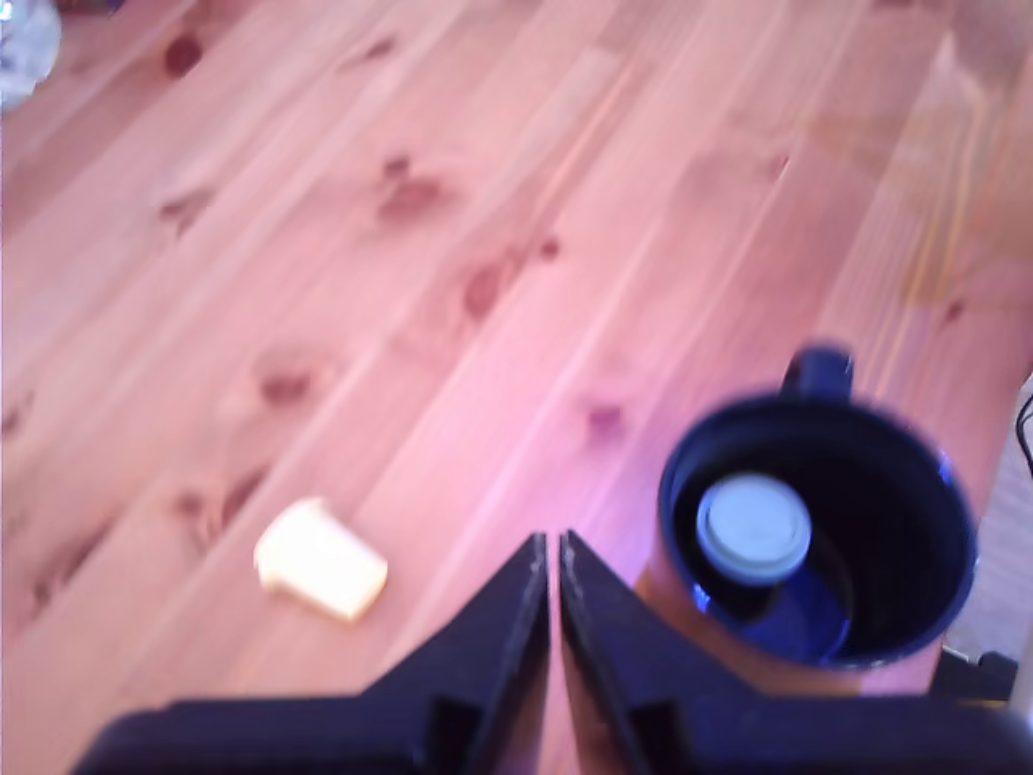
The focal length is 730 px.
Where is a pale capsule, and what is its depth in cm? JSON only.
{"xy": [752, 527], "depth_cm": 24.1}
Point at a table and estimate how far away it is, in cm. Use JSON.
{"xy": [486, 194], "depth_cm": 39.5}
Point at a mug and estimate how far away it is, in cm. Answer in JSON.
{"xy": [928, 483], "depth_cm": 20.7}
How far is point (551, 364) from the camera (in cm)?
34.0
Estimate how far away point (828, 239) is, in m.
0.356
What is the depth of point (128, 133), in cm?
44.8
